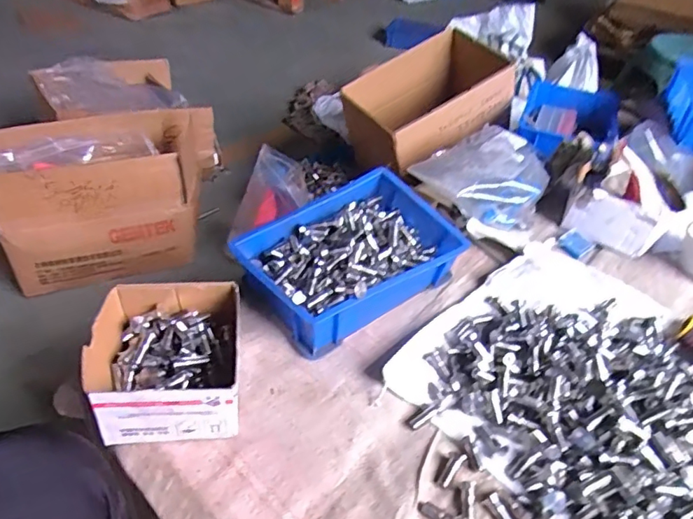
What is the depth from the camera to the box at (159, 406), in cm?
55.2
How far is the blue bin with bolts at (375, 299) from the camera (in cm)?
68.8
